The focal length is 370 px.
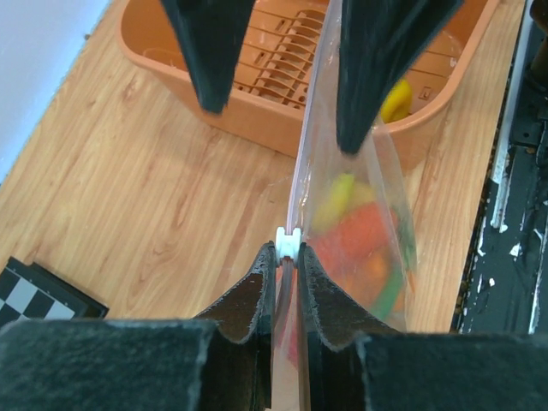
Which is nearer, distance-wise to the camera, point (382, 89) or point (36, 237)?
point (382, 89)

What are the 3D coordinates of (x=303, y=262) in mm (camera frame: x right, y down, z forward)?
(10, 19, 121)

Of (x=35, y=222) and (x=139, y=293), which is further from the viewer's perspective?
(x=35, y=222)

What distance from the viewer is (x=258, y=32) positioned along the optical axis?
567 millimetres

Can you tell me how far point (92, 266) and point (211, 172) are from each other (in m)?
0.21

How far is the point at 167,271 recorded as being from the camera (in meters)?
0.49

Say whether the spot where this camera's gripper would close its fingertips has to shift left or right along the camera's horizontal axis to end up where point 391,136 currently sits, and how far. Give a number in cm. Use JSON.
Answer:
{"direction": "right", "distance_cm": 9.1}

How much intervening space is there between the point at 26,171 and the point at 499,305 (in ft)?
2.32

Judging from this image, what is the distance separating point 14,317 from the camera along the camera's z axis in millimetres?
485

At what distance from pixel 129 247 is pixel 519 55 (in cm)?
57.8

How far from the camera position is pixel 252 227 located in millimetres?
480

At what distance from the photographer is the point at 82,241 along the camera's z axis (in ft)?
1.79

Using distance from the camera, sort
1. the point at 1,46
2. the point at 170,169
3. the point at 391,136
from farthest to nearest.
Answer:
the point at 1,46 > the point at 170,169 > the point at 391,136

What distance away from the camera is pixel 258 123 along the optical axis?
40.2 centimetres

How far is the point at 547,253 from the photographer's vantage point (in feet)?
1.23

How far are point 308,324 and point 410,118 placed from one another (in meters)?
0.25

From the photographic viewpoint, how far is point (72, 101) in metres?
0.66

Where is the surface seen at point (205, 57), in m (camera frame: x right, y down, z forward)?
(-0.029, -0.064, 0.162)

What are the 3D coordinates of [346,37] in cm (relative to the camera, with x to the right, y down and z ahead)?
(2.3, -5.4, 11.9)

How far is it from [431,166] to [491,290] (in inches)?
6.19

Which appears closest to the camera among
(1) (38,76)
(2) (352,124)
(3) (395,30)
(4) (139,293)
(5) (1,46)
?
(3) (395,30)

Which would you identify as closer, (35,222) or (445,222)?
(445,222)

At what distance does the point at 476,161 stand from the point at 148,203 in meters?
0.44

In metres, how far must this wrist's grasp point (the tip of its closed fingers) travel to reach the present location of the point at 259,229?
0.33

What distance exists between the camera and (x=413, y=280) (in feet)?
1.32

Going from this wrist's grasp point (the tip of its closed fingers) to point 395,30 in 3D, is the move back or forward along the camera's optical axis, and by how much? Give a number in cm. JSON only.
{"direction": "back", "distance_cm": 3.5}

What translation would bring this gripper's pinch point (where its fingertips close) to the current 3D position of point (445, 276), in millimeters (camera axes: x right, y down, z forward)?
(183, 60, 247)
